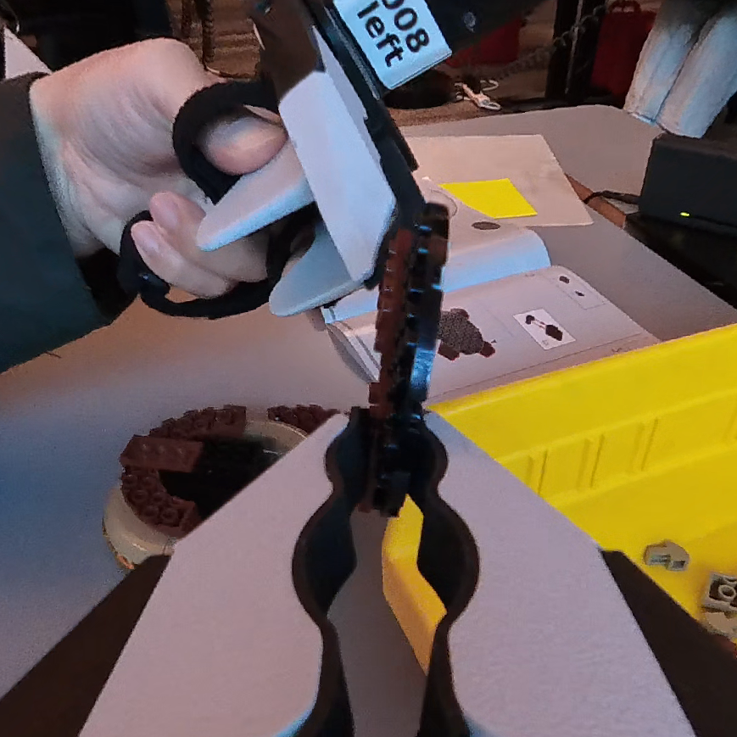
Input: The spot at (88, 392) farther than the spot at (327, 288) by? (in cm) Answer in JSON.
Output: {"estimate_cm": 17.8}
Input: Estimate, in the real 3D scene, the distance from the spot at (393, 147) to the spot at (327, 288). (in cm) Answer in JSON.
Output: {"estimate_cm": 5.6}
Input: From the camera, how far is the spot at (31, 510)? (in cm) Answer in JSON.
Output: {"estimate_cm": 31.6}
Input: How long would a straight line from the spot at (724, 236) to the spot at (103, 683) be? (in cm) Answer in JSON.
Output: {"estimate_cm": 57.2}
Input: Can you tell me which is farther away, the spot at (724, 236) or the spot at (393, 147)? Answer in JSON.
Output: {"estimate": "spot at (724, 236)"}
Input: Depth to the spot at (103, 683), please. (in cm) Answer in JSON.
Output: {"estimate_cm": 7.3}
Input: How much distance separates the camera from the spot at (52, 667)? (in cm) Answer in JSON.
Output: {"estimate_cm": 7.5}
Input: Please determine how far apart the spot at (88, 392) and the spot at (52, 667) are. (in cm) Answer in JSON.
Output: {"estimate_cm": 33.8}
